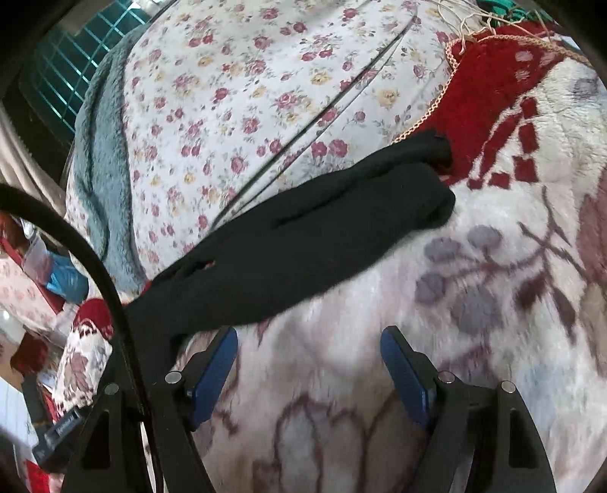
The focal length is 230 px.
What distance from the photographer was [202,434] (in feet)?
0.418

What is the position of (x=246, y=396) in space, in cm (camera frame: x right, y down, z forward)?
(-3.8, 8.4, 13.4)

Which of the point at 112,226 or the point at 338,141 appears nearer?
the point at 338,141

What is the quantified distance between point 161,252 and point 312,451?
0.478 m

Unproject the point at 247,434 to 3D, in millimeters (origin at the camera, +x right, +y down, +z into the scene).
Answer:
(-35, 102, 114)

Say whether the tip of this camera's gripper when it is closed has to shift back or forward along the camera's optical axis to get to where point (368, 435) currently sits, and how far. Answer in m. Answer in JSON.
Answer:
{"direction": "back", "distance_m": 0.042}

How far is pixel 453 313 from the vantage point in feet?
0.341

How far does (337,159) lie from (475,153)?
0.585 feet

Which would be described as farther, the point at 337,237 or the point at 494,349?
the point at 337,237

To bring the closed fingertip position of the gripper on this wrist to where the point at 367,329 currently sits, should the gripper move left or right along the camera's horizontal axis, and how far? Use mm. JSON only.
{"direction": "right", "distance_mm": 35}

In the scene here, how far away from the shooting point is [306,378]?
4.89 inches

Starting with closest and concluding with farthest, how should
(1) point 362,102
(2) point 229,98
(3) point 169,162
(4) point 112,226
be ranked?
(1) point 362,102
(2) point 229,98
(3) point 169,162
(4) point 112,226

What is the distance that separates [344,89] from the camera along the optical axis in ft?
0.768

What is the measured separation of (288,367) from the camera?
13.4 centimetres

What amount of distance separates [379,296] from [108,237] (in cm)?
66.4

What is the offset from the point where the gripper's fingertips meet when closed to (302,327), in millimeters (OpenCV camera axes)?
(-3, 2, 21)

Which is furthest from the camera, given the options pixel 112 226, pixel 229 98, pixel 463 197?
pixel 112 226

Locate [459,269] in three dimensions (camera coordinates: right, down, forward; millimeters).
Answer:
(92, 1, 117)

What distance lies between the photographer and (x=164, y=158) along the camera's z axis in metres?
0.353

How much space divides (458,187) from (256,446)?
0.250m

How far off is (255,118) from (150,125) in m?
0.252

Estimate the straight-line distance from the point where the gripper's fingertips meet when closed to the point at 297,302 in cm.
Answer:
3.9

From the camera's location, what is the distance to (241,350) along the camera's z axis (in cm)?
16.5

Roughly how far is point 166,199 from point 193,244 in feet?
0.349

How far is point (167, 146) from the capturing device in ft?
1.126

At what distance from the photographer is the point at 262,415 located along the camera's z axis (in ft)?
0.392

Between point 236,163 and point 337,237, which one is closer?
point 337,237
